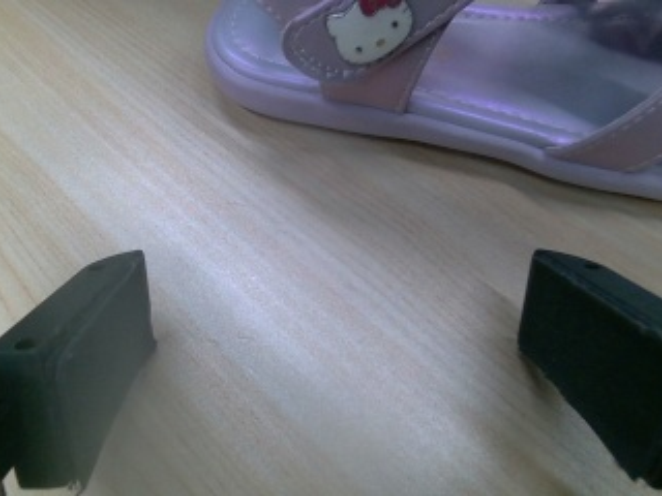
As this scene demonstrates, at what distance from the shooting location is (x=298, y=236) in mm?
113

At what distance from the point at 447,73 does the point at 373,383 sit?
8.4 centimetres

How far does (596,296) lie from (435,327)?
0.123 feet

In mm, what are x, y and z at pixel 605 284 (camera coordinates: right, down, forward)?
(44, 6, 75)

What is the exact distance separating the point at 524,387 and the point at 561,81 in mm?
81

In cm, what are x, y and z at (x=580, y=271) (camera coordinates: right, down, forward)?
(4.2, 0.4, 7.9)

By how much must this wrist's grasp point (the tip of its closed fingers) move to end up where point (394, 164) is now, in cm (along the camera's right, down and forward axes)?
(1.7, -2.9, 1.3)

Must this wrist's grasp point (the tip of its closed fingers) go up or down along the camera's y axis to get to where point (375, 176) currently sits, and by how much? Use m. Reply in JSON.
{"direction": "up", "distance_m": 0.026}

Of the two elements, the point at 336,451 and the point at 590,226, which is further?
the point at 590,226

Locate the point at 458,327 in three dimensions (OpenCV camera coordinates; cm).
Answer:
(2.9, 1.8, 10.4)

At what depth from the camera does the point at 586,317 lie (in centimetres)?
7.4

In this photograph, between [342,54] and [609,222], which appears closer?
[342,54]

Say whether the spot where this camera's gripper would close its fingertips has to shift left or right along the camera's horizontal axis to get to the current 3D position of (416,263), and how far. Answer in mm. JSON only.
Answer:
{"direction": "right", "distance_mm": 21}

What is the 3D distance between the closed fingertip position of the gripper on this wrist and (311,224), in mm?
14

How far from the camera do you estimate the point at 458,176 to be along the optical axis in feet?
0.408

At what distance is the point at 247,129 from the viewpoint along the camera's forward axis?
0.129 metres

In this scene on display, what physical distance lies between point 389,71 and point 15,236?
0.102 m

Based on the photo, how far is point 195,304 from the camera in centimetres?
10.3

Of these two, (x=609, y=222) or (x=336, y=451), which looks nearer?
(x=336, y=451)

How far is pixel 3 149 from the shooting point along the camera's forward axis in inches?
4.79

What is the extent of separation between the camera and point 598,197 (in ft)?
0.404

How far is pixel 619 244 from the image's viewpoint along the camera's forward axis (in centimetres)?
11.7

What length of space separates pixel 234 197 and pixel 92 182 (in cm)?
4.0

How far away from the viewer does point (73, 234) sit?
0.110 m

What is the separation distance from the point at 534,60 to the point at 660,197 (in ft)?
0.158
